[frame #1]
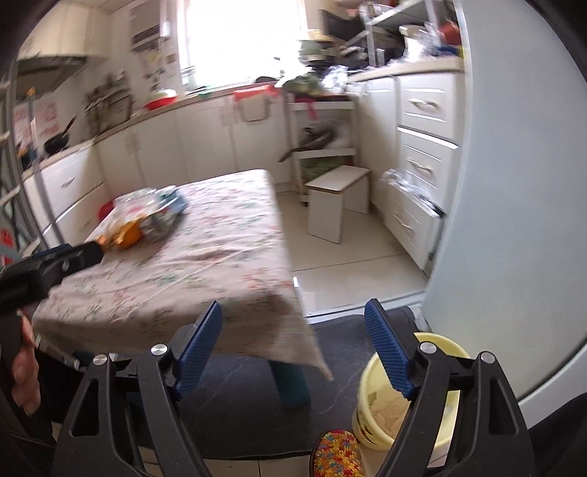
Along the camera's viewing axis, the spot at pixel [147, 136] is 1.174m out.
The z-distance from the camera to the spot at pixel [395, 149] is 0.802m.
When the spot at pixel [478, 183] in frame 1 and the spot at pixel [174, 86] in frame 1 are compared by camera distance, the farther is the spot at pixel [174, 86] in frame 1.
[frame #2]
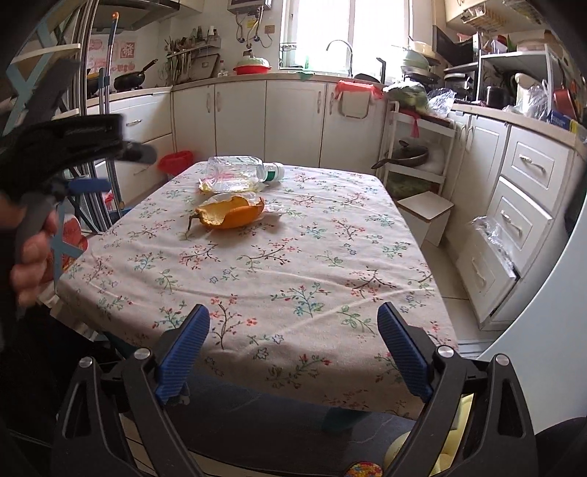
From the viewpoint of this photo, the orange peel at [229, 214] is 0.291m away.
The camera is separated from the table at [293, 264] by 0.257m.
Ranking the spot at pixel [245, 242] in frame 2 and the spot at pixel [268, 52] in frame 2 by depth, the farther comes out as the spot at pixel [268, 52] in frame 2.
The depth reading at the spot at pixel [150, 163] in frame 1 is 1.288m.
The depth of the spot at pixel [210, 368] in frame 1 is 0.560m.
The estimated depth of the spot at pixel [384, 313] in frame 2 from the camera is 0.103m.
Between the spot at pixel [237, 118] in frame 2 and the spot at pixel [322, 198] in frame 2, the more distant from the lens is the spot at pixel [237, 118] in frame 2.
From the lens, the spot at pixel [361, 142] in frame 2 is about 1.233m away.
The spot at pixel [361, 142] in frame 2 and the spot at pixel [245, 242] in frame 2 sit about 1.228m from each other.
